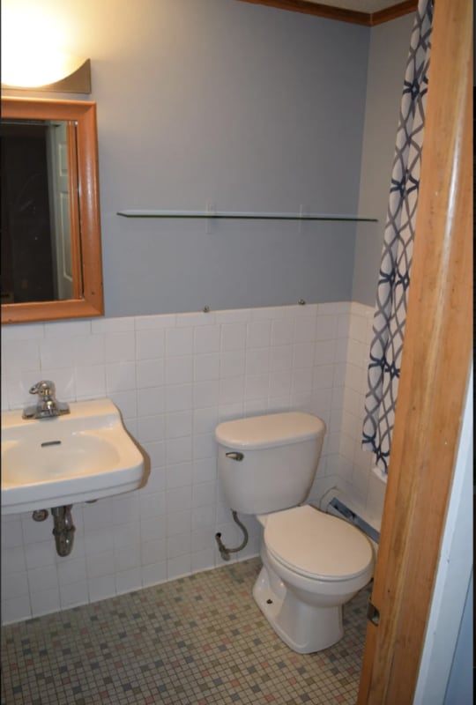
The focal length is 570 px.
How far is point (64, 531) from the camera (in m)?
2.008
